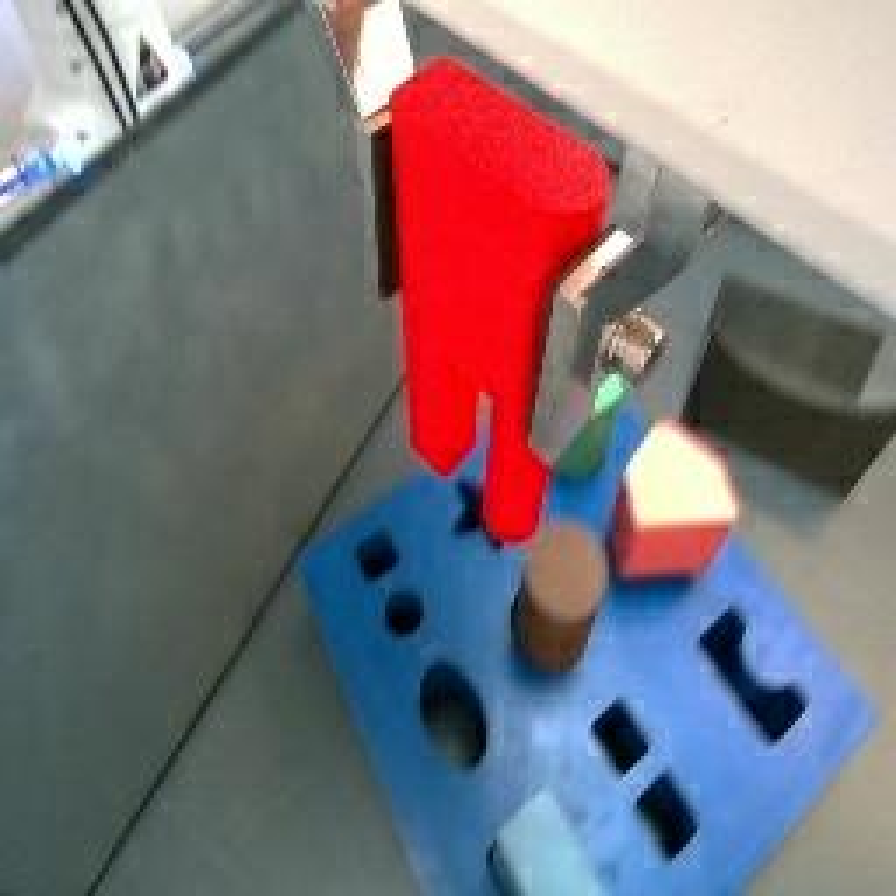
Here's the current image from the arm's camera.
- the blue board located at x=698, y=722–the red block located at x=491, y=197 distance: 25.1 cm
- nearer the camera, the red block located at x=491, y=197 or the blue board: the red block
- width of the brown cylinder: 3.5 cm
